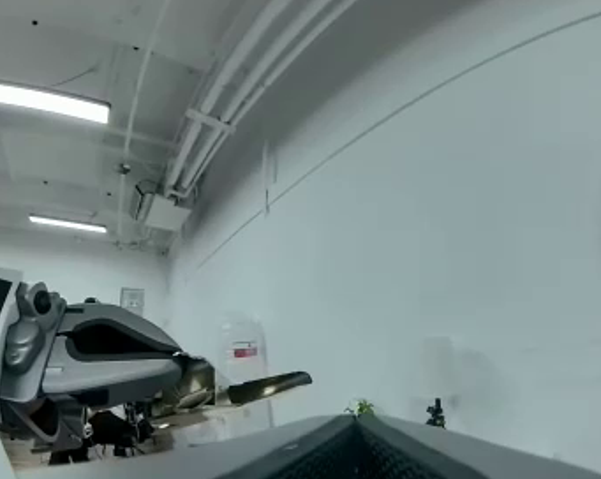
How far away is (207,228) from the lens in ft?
11.995

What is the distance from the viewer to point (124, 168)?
9.875 ft

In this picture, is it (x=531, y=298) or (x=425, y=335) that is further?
(x=425, y=335)

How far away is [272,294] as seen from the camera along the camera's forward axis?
1860mm

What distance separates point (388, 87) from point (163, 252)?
6.359 meters

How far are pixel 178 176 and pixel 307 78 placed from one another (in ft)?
6.556

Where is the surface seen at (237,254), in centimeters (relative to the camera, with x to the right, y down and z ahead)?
(-59.8, 13.4, 255.3)

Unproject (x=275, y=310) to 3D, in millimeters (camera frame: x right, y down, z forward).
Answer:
(-175, 475, 1775)

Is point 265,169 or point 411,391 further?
point 265,169

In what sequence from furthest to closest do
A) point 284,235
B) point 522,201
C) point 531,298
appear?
1. point 284,235
2. point 522,201
3. point 531,298

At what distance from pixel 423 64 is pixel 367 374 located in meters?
1.541

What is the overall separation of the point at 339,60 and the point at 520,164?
1632mm

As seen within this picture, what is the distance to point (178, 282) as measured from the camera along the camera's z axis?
15.905ft

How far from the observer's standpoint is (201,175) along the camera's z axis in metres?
4.188

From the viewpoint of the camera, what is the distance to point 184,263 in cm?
466.1

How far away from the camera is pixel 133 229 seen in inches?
208.49

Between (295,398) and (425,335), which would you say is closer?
(425,335)

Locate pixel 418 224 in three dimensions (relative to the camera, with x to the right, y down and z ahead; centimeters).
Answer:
(46.7, -7.0, 100.1)

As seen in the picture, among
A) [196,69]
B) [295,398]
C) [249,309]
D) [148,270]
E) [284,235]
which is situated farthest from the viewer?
[148,270]

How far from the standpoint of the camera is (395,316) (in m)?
0.992

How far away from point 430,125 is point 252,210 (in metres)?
1.698

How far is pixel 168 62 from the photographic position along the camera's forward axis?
8.622 ft

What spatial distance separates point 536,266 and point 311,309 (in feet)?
3.707
